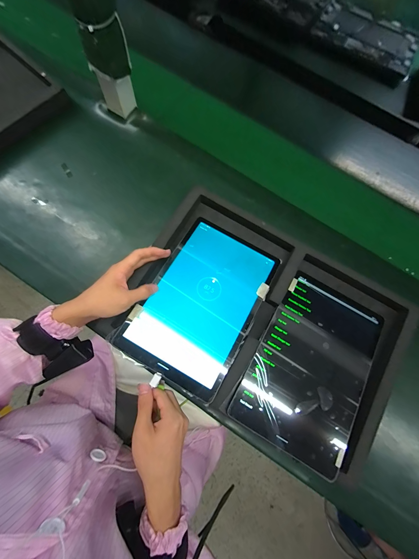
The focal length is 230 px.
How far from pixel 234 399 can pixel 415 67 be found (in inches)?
33.19

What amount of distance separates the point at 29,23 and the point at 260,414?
37.60 inches

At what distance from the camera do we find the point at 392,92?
0.56m

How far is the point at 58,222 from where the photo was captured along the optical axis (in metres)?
0.42

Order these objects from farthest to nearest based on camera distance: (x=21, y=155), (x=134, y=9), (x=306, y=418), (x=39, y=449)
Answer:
(x=134, y=9), (x=21, y=155), (x=306, y=418), (x=39, y=449)

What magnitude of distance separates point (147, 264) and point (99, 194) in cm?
18.7

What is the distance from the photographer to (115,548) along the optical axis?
0.25 meters

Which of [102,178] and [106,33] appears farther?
[102,178]

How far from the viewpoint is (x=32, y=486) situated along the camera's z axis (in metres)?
0.21

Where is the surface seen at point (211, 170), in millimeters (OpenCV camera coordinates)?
(3, -213, 459)

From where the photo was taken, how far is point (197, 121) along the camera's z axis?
1.543 ft

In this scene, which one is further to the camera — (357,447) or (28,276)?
(28,276)

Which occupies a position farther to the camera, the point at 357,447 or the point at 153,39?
the point at 153,39

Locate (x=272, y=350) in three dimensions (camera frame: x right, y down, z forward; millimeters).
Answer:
(96, 108, 357)

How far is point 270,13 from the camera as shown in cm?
56.8

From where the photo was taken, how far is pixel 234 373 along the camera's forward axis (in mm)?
341

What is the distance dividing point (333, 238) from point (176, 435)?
410 mm

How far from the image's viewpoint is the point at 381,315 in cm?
39.0

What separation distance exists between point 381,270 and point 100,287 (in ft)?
1.54

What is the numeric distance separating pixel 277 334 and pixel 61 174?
1.584 ft

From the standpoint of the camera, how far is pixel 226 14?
0.59 metres

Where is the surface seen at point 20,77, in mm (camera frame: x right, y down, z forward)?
(-387, -412, 477)

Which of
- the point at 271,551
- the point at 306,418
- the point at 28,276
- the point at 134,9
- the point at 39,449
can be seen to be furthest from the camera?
the point at 271,551
